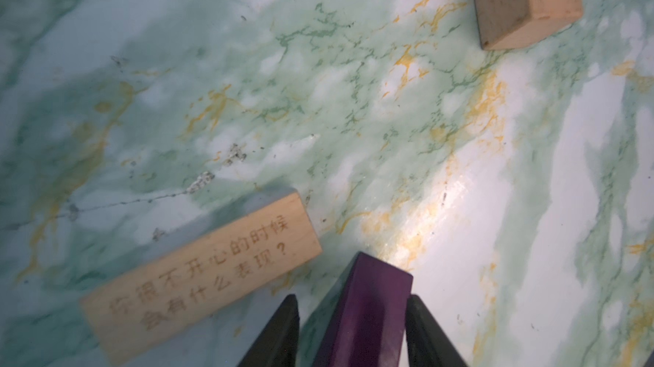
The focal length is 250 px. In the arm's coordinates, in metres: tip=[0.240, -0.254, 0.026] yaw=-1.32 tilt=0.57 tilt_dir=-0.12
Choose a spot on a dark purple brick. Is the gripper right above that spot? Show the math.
Dark purple brick: pixel (360, 327)
Where the gripper would land: (346, 303)
Error right in the picture ≈ 0.005 m
Error up in the picture ≈ -0.009 m
Picture right, in the arm's axes = (cos(yaw), sin(yaw)) = (cos(-1.32), sin(-1.32)) = (0.248, -0.969)
Picture up, in the arm's axes = (-sin(yaw), cos(yaw)) = (0.969, 0.248)
Move = error right · picture right + error up · picture up = 0.005 · (0.248, -0.969) + (-0.009) · (0.969, 0.248) = (-0.007, -0.007) m
Target = tip + move = (0.240, -0.254) + (-0.007, -0.007) = (0.233, -0.261) m
Distance to move = √((-0.007)² + (-0.007)²) = 0.010 m
Lined up (within 0.02 m)? 0.010 < 0.02, so yes
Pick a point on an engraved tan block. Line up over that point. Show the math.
Engraved tan block: pixel (200, 274)
Where the gripper would land: (346, 303)
Error right in the picture ≈ -0.053 m
Error up in the picture ≈ 0.015 m
Picture right, in the arm's axes = (cos(yaw), sin(yaw)) = (cos(-1.32), sin(-1.32)) = (0.248, -0.969)
Picture up, in the arm's axes = (-sin(yaw), cos(yaw)) = (0.969, 0.248)
Move = error right · picture right + error up · picture up = -0.053 · (0.248, -0.969) + 0.015 · (0.969, 0.248) = (0.001, 0.055) m
Target = tip + move = (0.240, -0.254) + (0.001, 0.055) = (0.241, -0.199) m
Distance to move = √(0.001² + 0.055²) = 0.055 m
Already lined up (within 0.02 m)? 0.055 ≥ 0.02, so no
